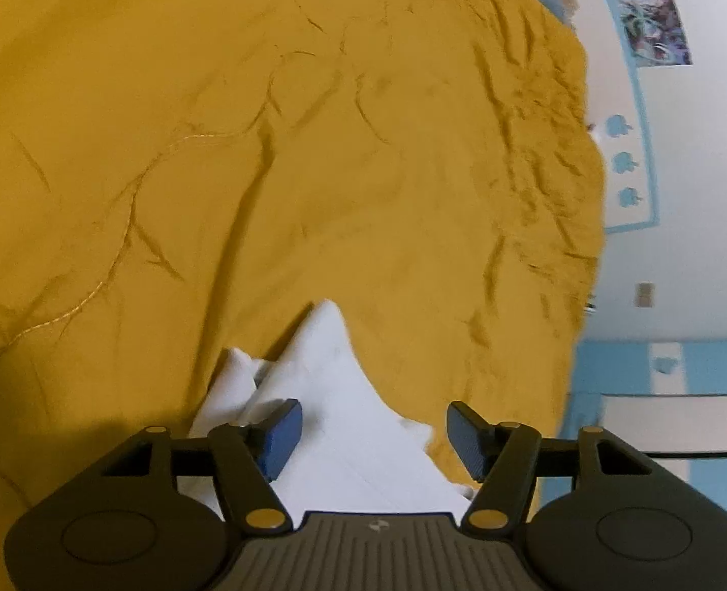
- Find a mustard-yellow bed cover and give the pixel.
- x=275, y=157
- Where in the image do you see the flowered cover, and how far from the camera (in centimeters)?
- I don't see any flowered cover in this image.
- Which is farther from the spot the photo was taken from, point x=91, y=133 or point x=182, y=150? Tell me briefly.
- Point x=182, y=150 lies farther out.
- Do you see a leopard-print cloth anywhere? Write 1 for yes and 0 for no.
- 0
